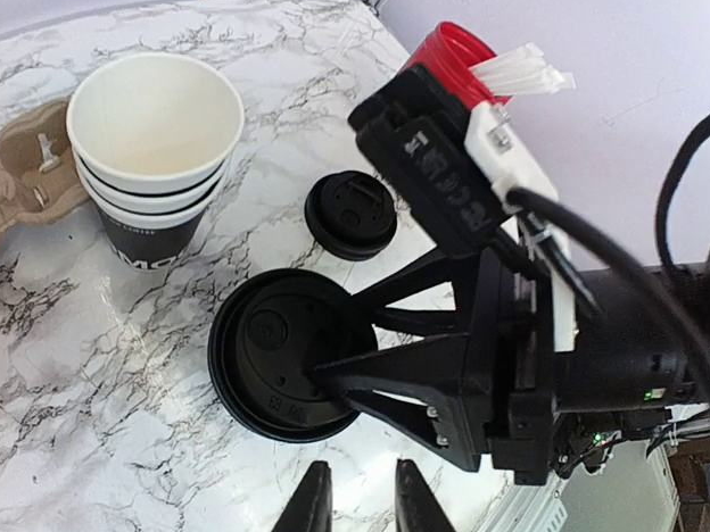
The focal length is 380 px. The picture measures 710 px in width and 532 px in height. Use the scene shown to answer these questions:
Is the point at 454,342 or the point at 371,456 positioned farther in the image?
the point at 371,456

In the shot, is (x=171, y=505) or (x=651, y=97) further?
(x=651, y=97)

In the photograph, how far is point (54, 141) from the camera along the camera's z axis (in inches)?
9.33

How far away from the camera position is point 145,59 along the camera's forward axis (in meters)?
0.17

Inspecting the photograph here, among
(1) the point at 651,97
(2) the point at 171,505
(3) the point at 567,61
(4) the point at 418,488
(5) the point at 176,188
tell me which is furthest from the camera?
(3) the point at 567,61

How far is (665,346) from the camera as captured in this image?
0.10m

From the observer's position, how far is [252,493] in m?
0.24

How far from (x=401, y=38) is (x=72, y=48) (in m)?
0.56

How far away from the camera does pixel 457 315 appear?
18.2 cm

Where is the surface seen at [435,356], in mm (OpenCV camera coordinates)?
(26, 29, 121)

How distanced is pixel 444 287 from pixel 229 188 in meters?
0.24

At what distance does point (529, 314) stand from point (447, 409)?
4.1 centimetres

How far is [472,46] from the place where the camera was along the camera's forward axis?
1.196 ft

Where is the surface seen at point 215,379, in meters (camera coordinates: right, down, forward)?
(-0.063, 0.051, 0.160)

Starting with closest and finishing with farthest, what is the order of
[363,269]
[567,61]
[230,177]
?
[230,177] < [363,269] < [567,61]

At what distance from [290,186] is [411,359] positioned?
0.26m

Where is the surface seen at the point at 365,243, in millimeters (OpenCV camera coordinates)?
(10, -20, 343)

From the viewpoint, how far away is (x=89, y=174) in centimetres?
14.8

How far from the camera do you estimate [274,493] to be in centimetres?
24.5

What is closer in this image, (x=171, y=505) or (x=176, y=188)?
(x=176, y=188)

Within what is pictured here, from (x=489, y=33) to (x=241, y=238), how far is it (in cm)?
52.3

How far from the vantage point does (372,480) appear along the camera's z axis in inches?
11.14

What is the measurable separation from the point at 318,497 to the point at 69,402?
23.1 centimetres
